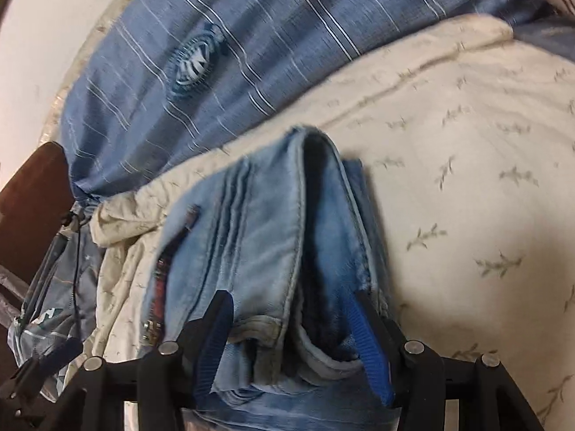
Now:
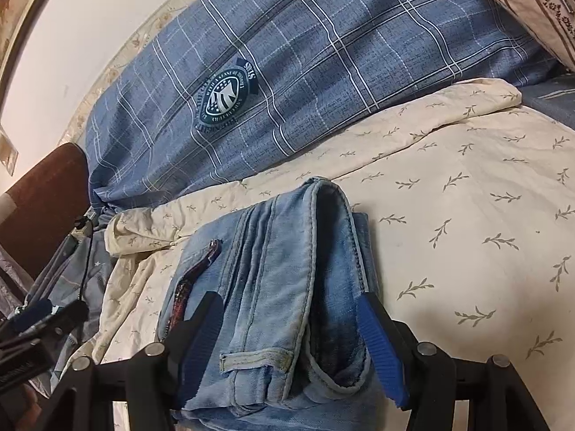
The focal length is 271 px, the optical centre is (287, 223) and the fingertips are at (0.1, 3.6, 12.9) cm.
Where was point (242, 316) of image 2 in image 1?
[222, 284]
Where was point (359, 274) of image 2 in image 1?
[355, 223]
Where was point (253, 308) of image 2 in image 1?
[233, 273]
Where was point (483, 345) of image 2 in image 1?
[513, 299]
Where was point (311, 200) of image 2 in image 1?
[297, 153]
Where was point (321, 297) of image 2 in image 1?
[313, 255]
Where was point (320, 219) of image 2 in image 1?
[308, 173]
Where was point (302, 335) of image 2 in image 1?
[291, 301]
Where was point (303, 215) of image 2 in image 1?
[288, 170]
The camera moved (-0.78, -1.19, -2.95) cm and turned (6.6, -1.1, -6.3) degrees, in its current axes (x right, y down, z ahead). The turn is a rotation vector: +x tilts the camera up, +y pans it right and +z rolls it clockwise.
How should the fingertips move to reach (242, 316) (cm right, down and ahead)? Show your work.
Match in image 1: (222, 284)
Lens distortion: small
Corrected for the turn = (222, 284) rotated by (-6.6, 1.1, 6.3) degrees = (217, 310)
Disparity in x = 217 − 242 = -25 px
Pixels from centre = 217 − 287 = -70 px
Depth = (focal length × move right − pixels from centre × move ahead) / disparity = (271 × (-0.78) − (-70) × (-2.95)) / (-25) = (-211.38 − 206.5) / (-25) = -417.88 / (-25) = 16.7 cm
Right of the camera ≈ -2.9 cm
Down from the camera ≈ 6.1 cm
Offset = (right, down, depth) − fingertips = (-2.9, 6.1, 16.7) − (0.1, 3.6, 12.9) = (-3.0, 2.5, 3.8) cm
Between the fingers? no
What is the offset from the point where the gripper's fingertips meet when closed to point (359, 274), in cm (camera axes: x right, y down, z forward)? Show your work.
Match in image 1: (355, 223)
Lens distortion: small
Corrected for the turn = (355, 223) rotated by (-6.6, 1.1, 6.3) degrees = (359, 262)
Disparity in y = 262 − 274 = -12 px
Pixels from centre = 262 − 223 = 39 px
Depth = (focal length × move down − pixels from centre × move ahead) / disparity = (271 × (-1.19) − 39 × (-2.95)) / (-12) = (-322.49 − (-115.05)) / (-12) = -207.44 / (-12) = 17.3 cm
Right of the camera ≈ 4.7 cm
Down from the camera ≈ 3.4 cm
Offset = (right, down, depth) − fingertips = (4.7, 3.4, 17.3) − (0.1, 3.6, 12.9) = (4.6, -0.2, 4.4) cm
Between the fingers? no
